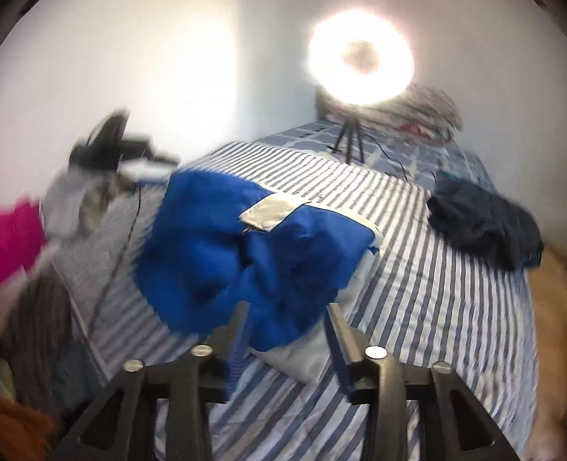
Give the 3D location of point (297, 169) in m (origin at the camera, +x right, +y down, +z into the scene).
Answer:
(0.040, -0.170, 0.635)

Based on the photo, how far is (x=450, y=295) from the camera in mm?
308

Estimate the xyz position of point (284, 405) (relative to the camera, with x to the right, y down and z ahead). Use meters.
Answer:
(0.001, 0.205, 0.219)

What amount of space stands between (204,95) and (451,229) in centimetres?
75.2

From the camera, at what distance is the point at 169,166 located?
0.31 m

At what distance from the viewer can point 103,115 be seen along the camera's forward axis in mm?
385

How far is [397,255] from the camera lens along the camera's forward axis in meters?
0.38

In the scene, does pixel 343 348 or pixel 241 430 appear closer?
pixel 343 348

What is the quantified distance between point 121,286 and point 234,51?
0.77m

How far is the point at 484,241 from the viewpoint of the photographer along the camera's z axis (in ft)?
1.10

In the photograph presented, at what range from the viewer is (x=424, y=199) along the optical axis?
0.52m

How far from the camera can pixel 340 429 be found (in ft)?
0.62

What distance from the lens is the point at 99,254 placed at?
0.39 metres

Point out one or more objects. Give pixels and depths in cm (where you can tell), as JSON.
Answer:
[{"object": "blue-and-cream garment", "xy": [252, 244]}, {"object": "striped bed", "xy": [435, 285], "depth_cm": 32.8}]

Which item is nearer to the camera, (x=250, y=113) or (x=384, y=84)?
(x=384, y=84)

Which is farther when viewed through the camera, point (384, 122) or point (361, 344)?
point (384, 122)

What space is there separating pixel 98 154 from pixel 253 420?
0.38m

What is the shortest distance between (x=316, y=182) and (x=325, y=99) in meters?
0.77
